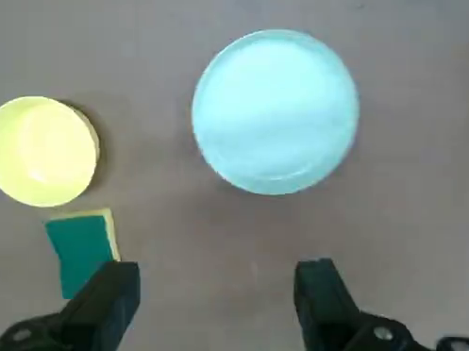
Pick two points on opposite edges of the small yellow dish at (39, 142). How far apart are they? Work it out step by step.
Physical span ≈ 11.7 cm
Edge pixels: (21, 202), (55, 100)
Span in the image = √((55 - 21)² + (202 - 100)²) = 108 px
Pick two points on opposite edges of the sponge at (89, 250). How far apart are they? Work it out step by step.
Physical span ≈ 7.2 cm
Edge pixels: (60, 258), (117, 243)
Span in the image = √((117 - 60)² + (258 - 243)²) = 59 px
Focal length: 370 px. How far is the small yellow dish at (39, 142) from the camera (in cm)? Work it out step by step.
Distance = focal length · physical span / span in the image = 370 · 11.7 / 108 = 40.1 cm
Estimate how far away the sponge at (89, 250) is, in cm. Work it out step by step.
Distance = focal length · physical span / span in the image = 370 · 7.2 / 59 = 45.2 cm
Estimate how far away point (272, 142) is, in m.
0.429
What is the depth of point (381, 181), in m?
0.447
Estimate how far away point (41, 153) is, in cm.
41.9
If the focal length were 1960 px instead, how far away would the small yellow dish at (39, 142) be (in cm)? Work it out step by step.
Distance = focal length · physical span / span in the image = 1960 · 11.7 / 108 = 212.3 cm
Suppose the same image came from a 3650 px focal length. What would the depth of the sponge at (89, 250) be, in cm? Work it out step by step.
Distance = focal length · physical span / span in the image = 3650 · 7.2 / 59 = 445.4 cm
